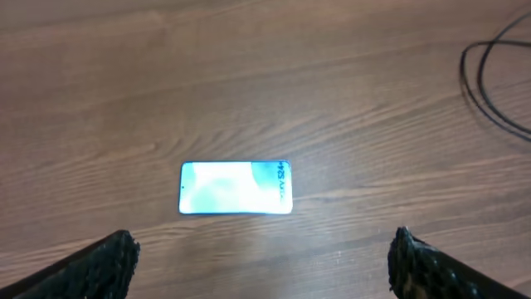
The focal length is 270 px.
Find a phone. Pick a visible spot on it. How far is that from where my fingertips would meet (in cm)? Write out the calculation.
Where the fingertips would meet: at (263, 245), depth ≈ 9.5 cm
Phone: at (236, 188), depth ≈ 38.3 cm
Ahead = object depth − fingertip depth = 38.3 − 9.5 = 28.8 cm
Right of the fingertips ≈ -4.1 cm
Down from the fingertips ≈ 2.1 cm
Straight-line distance = √(ahead² + right² + down²) = √(28.8² + (-4.1)² + 2.1²) = 29.2 cm
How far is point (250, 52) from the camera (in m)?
0.460
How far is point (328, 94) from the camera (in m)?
0.440
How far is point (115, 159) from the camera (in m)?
0.401
